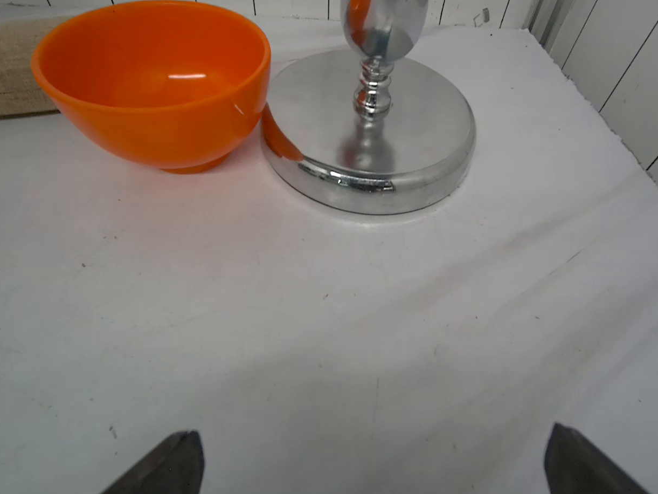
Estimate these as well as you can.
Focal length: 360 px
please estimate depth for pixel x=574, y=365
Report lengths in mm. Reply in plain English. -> From the viewpoint of this photo, pixel x=574, y=365 is 166 mm away.
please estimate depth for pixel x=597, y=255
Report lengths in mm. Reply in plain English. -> From the viewpoint of this photo, pixel x=597, y=255 is 209 mm away.
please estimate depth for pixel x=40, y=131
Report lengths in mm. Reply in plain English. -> From the viewpoint of this photo, pixel x=40, y=131 is 253 mm away.
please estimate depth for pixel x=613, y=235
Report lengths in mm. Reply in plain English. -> From the viewpoint of this photo, pixel x=613, y=235 is 222 mm away.
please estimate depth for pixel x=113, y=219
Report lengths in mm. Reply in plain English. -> From the viewpoint of this photo, pixel x=113, y=219 is 212 mm away.
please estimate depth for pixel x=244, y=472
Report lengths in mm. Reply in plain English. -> From the viewpoint of this photo, pixel x=244, y=472 is 139 mm away.
